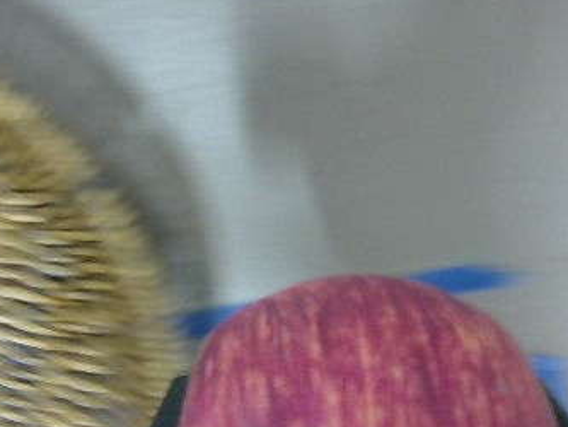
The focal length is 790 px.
Prompt: Length of the straight line joining the surface at (567, 400) and the surface at (200, 31) (inches)? Roughly is fine.
Response: 7 inches.

Prompt: I want to know how far the surface at (268, 154) is from the camera. (Unit: inches) Roughly is fine.
Response: 10 inches.

Prompt: quick check: the surface at (200, 31) or the surface at (515, 422) closer to cam?
Response: The surface at (515, 422).

Prompt: From where this photo was taken, how far away is the surface at (362, 380) (inches)? Roughly is fine.
Response: 5 inches.

